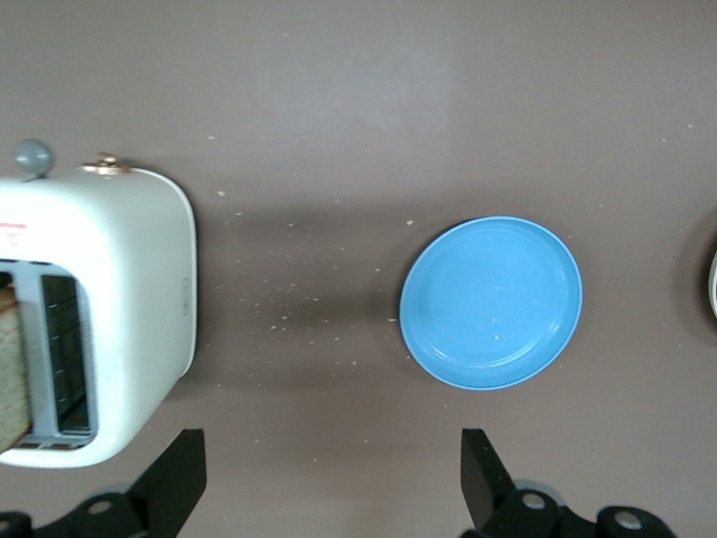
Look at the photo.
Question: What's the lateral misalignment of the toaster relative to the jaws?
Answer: 160 millimeters left

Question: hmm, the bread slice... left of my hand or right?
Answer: Left

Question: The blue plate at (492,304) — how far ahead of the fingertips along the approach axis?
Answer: 321 millimeters

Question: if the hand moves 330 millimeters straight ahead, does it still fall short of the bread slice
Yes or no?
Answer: No

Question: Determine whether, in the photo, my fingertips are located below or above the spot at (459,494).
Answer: Above

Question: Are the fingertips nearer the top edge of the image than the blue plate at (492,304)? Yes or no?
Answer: No

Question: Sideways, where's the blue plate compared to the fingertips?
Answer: 155 millimeters right

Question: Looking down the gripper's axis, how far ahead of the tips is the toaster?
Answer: 148 millimeters

